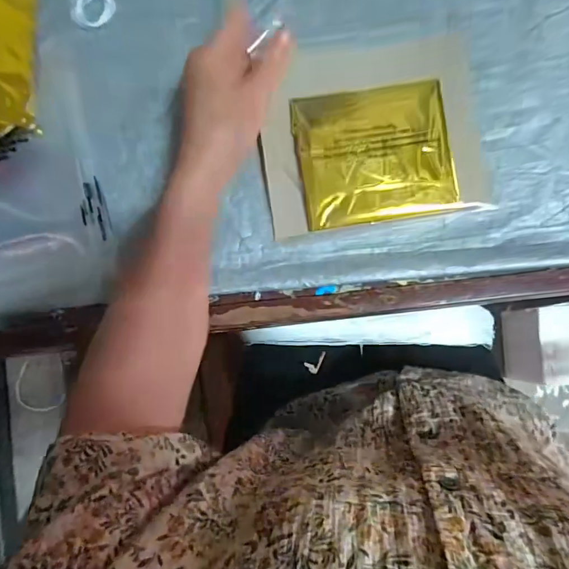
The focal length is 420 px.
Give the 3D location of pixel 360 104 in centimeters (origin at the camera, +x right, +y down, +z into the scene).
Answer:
(6.8, -15.7, 38.3)

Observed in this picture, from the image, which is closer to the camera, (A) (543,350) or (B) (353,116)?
(B) (353,116)

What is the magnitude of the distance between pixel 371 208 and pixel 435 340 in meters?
0.23

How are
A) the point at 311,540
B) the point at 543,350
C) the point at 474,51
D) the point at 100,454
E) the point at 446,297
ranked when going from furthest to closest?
the point at 543,350, the point at 474,51, the point at 446,297, the point at 100,454, the point at 311,540

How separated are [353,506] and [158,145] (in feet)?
1.18

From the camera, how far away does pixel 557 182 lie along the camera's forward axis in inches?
14.95

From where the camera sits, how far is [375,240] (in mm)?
379

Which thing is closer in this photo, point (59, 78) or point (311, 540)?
point (311, 540)

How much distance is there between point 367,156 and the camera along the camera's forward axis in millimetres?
379

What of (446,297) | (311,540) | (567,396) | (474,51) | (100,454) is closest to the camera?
(311,540)

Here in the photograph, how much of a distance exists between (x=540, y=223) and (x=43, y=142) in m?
0.46

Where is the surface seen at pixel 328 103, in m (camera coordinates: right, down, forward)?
(0.039, -0.159, 0.385)

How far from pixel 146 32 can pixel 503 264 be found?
0.40 meters

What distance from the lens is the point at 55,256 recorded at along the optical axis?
0.38 meters

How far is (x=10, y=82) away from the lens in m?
0.41

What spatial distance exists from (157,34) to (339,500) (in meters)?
0.44

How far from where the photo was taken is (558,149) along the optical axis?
38.2 centimetres

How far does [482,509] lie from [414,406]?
0.16m

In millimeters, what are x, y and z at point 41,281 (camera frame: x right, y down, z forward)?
(-225, -1, 385)

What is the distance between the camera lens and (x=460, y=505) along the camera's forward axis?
0.23 m

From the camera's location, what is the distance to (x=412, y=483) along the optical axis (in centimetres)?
24.9

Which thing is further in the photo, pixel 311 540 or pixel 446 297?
pixel 446 297

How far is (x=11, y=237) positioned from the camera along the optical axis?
379 mm
